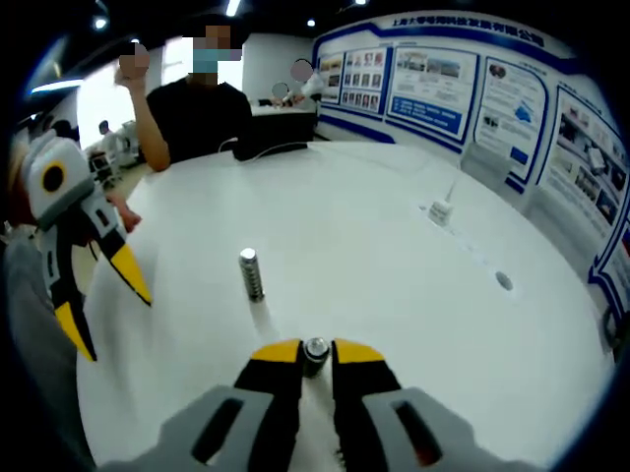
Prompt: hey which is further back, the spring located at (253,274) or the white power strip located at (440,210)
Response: the white power strip

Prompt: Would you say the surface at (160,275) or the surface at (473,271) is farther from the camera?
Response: the surface at (473,271)

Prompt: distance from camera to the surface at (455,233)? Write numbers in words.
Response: thirty-one centimetres

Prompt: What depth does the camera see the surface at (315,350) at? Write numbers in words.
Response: ten centimetres

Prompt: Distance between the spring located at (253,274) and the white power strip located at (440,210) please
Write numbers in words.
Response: thirty-one centimetres

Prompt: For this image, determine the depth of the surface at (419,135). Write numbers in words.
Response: one hundred ninety-four centimetres

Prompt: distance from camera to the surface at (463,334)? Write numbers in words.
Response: seventeen centimetres

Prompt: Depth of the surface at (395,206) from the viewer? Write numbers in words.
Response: thirty-six centimetres

